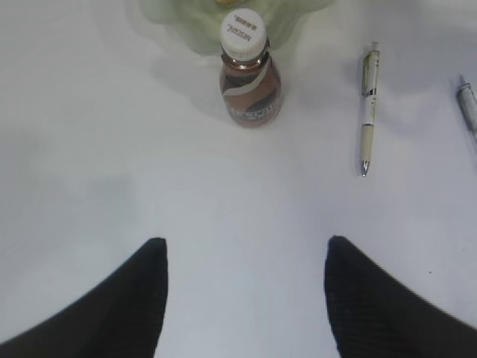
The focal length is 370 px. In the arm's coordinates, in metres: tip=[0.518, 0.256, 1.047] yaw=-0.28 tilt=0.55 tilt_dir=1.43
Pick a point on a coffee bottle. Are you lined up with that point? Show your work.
Coffee bottle: pixel (247, 74)
Spot straight below the gripper: (263, 242)
Error right in the picture ≈ -0.009 m
Error up in the picture ≈ 0.130 m
Picture right, in the arm's axes = (cos(yaw), sin(yaw)) = (cos(-0.28), sin(-0.28)) = (0.961, -0.276)
Picture up, in the arm's axes = (-sin(yaw), cos(yaw)) = (0.276, 0.961)
Move = error right × picture right + error up × picture up = -0.009 × (0.961, -0.276) + 0.130 × (0.276, 0.961) = (0.027, 0.127) m
Goal = tip + move = (0.518, 0.256) + (0.027, 0.127) = (0.545, 0.383) m
Distance to move = √(0.027² + 0.127²) = 0.130 m
Lined up (within 0.02 m)? 0.130 ≥ 0.02, so no
